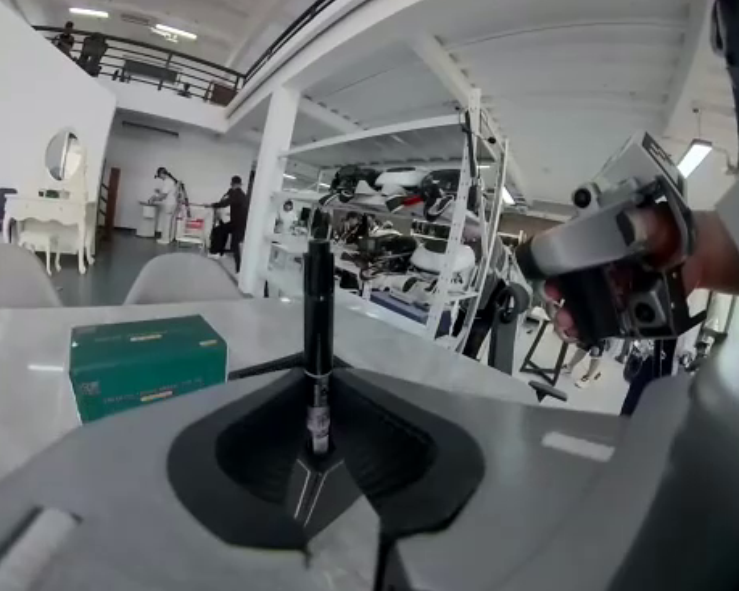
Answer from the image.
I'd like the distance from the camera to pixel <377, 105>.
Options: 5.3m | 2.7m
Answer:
2.7m
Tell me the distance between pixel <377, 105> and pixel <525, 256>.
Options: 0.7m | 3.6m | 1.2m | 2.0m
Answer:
3.6m
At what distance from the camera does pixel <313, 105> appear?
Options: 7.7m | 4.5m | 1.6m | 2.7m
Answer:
2.7m
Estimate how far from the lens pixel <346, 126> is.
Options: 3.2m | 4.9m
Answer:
3.2m
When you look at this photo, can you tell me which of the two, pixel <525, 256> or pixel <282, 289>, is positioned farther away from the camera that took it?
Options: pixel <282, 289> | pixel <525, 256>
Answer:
pixel <282, 289>
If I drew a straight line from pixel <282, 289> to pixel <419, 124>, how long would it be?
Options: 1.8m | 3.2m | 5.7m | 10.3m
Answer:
1.8m
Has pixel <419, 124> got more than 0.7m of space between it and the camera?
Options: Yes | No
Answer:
Yes
